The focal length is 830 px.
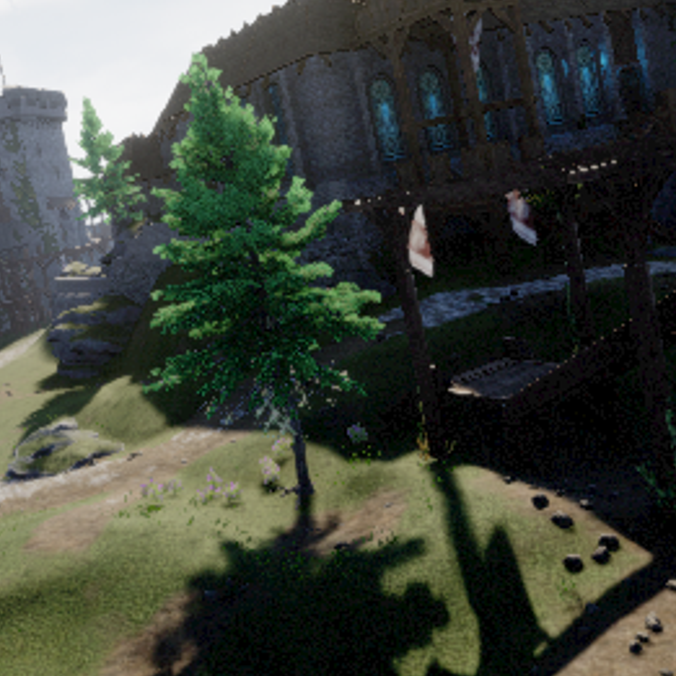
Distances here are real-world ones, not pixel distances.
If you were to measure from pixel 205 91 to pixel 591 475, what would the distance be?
507 inches

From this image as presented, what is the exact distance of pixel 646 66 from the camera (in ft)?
162

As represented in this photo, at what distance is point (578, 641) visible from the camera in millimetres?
13960

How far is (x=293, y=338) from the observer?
1963 cm

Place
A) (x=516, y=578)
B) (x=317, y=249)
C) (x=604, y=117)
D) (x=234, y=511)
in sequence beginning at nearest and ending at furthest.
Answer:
(x=516, y=578) < (x=234, y=511) < (x=317, y=249) < (x=604, y=117)

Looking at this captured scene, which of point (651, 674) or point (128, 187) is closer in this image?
point (651, 674)

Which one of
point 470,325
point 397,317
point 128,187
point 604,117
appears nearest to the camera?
point 470,325

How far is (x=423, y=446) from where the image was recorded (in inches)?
844

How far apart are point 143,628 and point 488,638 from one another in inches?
268

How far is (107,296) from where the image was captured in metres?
49.9

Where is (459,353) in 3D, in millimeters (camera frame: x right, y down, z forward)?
(3686, 382, 28280)

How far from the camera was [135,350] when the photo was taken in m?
42.5

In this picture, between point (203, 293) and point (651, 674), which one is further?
point (203, 293)

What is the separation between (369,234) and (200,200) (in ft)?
65.2

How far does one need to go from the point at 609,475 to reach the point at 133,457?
15.8 m

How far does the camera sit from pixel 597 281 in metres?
32.9

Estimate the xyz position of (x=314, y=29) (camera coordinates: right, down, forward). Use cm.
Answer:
(-122, -1405, 3703)

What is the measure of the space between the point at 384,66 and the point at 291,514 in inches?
996

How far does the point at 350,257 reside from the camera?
3656 centimetres

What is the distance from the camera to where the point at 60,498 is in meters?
26.6

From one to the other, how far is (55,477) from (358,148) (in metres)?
20.1

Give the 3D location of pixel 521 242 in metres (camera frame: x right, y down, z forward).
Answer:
(7.88, -4.49, 39.22)

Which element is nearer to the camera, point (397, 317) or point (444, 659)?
point (444, 659)
